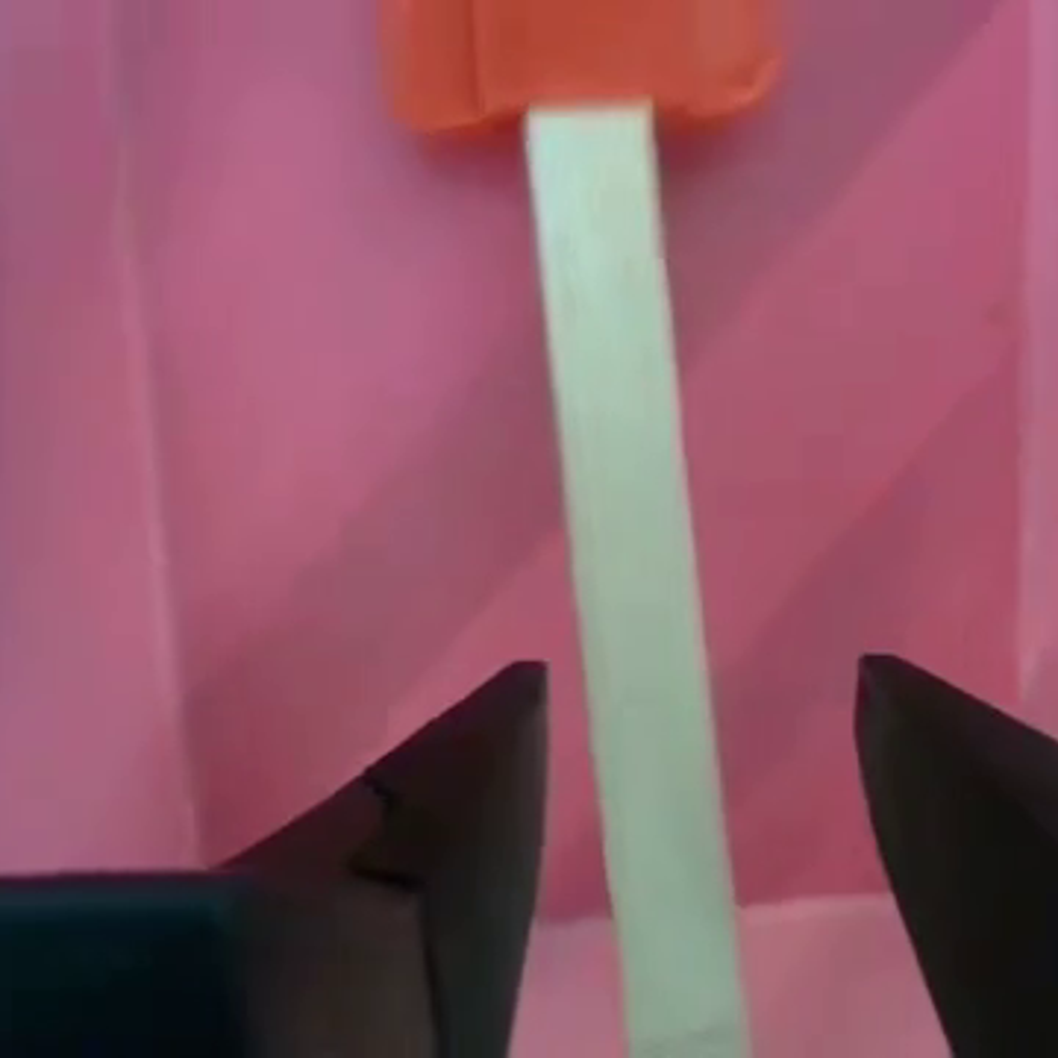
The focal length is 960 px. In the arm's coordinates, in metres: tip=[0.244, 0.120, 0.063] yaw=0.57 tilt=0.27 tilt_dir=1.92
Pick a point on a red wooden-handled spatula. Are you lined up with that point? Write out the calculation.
Red wooden-handled spatula: at (615, 530)
Going straight down, the gripper lands at: (694, 664)
Error right in the picture ≈ -0.010 m
Error up in the picture ≈ 0.018 m
Picture right, in the arm's axes = (cos(yaw), sin(yaw)) = (cos(0.57), sin(0.57)) = (0.842, 0.540)
Picture up, in the arm's axes = (-sin(yaw), cos(yaw)) = (-0.540, 0.842)
Move = error right × picture right + error up × picture up = -0.010 × (0.842, 0.540) + 0.018 × (-0.540, 0.842) = (-0.018, 0.010) m
Goal = tip + move = (0.244, 0.120) + (-0.018, 0.010) = (0.226, 0.130) m
Distance to move = √((-0.018)² + 0.010²) = 0.021 m
Lined up (within 0.02 m)? 0.021 ≥ 0.02, so no
